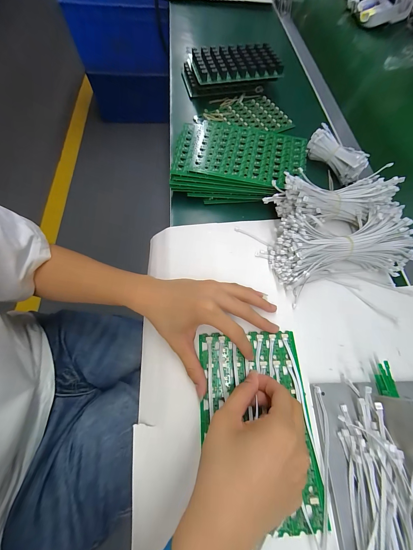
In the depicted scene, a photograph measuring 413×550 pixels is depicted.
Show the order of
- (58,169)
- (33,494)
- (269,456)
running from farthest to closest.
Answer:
(58,169) > (33,494) > (269,456)

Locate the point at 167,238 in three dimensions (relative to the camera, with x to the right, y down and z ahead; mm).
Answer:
(-67, -66, 384)

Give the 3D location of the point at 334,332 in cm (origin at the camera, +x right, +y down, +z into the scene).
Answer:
(17.0, 7.4, 29.3)

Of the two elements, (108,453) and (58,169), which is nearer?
(108,453)

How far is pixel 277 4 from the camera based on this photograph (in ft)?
2.063

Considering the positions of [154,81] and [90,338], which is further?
[154,81]

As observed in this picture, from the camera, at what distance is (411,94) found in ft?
2.748

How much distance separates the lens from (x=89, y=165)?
1699 mm

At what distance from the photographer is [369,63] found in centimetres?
75.6

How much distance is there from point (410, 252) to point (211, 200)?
0.287 metres

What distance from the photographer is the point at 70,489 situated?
30.2cm

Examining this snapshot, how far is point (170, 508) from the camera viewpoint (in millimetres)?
226

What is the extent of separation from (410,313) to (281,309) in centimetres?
17.3

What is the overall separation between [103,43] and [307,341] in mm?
1669

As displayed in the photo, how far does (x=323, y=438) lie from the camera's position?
24.3 centimetres

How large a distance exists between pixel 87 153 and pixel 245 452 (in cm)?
206.0

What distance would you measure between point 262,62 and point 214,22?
1.613 feet

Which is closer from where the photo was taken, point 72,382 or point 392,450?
point 392,450

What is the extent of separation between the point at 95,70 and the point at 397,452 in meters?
1.958

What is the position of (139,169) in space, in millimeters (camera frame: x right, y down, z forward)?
(-506, -803, 1636)

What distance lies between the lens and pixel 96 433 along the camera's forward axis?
325 mm

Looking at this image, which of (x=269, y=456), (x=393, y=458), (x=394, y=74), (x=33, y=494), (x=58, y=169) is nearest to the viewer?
(x=269, y=456)

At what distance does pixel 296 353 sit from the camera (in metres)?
0.280
